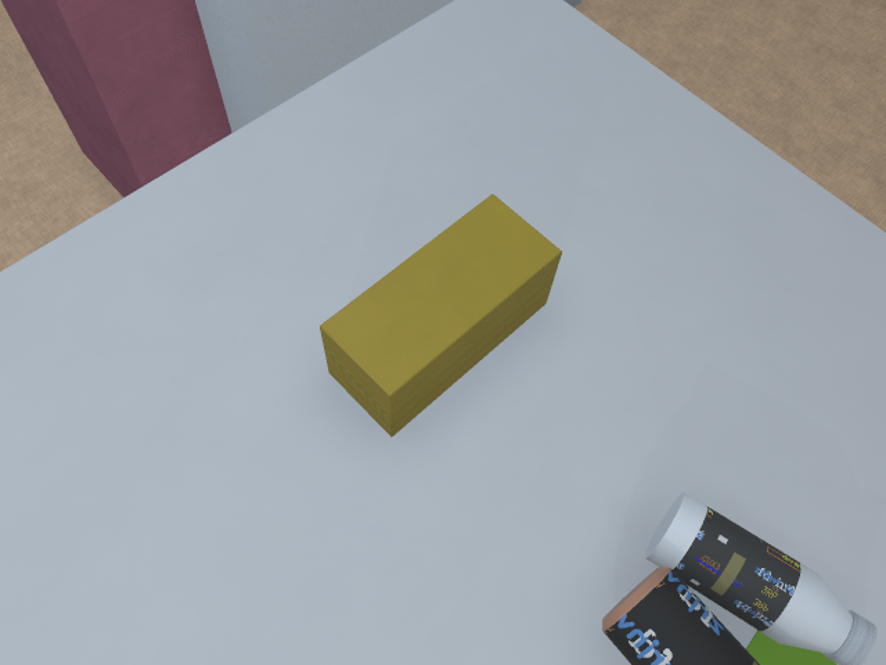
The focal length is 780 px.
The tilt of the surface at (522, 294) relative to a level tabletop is 89 deg.
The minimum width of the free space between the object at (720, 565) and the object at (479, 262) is 6.1 in.
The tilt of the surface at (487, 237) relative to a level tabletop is 0 deg.
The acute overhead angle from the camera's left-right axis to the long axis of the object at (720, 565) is 33 deg.
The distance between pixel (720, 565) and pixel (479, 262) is 9.0 in.
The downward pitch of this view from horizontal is 62 deg.
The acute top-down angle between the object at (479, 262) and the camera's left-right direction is 44 deg.
